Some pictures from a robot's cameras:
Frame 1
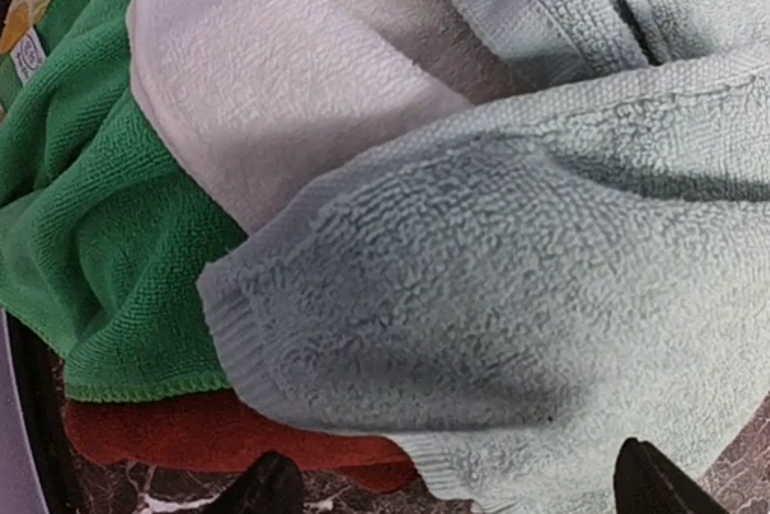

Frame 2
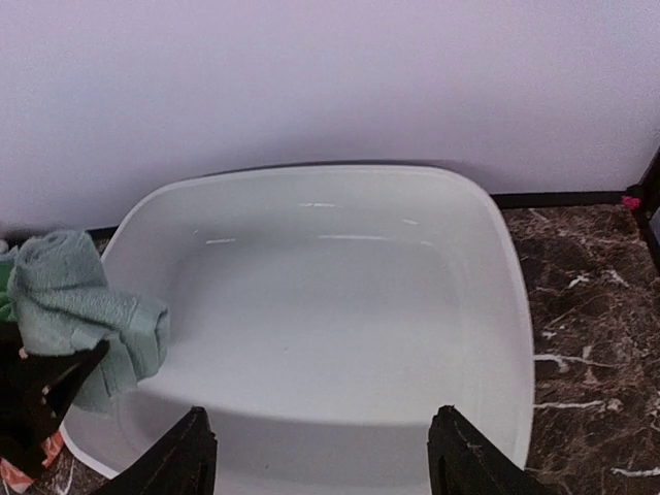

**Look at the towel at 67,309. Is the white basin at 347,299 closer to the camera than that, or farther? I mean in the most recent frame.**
farther

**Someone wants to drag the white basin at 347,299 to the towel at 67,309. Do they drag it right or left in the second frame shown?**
left

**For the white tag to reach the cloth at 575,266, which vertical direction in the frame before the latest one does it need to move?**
down

